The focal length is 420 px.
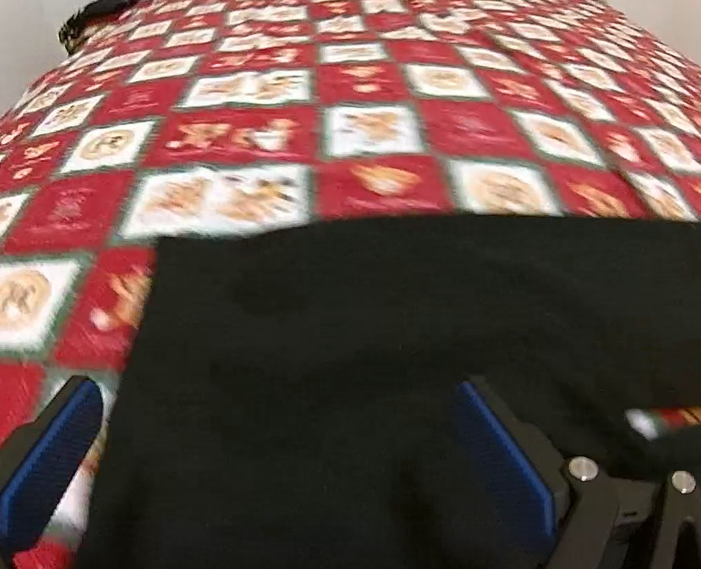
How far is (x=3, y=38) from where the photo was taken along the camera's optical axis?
982mm

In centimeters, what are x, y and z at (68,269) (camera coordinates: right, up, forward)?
(-18.7, 0.8, 23.6)

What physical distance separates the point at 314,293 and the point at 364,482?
102 mm

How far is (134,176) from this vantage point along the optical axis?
1.002 feet

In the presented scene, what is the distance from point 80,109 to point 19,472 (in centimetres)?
48.4

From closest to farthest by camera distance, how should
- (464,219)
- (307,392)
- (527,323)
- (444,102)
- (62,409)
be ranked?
(62,409) → (307,392) → (527,323) → (464,219) → (444,102)

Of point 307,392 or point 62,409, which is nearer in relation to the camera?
point 62,409

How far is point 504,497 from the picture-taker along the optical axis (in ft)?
0.271

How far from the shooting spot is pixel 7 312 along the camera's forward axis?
0.208m

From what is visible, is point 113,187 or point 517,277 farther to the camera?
point 113,187

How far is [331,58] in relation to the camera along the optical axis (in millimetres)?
448

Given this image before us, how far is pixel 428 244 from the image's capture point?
0.247 meters

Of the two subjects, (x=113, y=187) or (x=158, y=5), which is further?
(x=158, y=5)

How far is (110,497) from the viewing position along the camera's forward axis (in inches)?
5.52

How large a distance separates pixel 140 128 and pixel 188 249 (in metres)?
0.202

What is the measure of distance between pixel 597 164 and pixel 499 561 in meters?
0.337

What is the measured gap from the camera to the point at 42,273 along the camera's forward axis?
0.761ft

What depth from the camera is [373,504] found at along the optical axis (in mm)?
149

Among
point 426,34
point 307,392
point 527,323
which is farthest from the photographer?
point 426,34

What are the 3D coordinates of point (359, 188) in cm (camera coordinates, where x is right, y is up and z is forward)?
(0.7, 6.7, 29.4)

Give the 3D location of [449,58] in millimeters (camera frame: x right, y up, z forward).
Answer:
(132, 271, 456)

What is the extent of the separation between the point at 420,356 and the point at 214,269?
0.407 ft

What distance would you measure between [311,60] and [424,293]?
1.175ft
